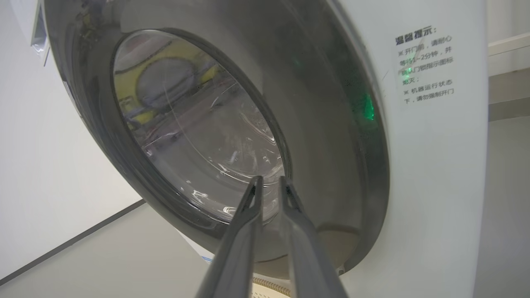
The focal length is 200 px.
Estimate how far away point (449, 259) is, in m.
0.164
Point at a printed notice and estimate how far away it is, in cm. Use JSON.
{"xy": [425, 62], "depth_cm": 10.9}
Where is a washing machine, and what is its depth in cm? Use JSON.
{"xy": [379, 70], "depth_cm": 11.8}
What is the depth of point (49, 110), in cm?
117.8
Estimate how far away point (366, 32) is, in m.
0.114
